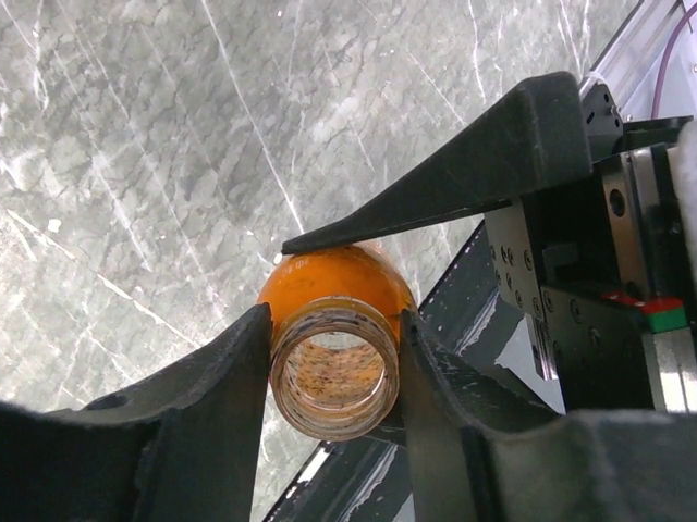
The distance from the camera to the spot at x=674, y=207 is 9 centimetres.
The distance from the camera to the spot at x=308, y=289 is 16 centimetres.
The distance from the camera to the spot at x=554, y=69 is 48 centimetres.
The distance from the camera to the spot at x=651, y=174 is 9 centimetres.
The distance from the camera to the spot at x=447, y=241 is 43 centimetres.
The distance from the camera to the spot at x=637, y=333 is 9 centimetres.
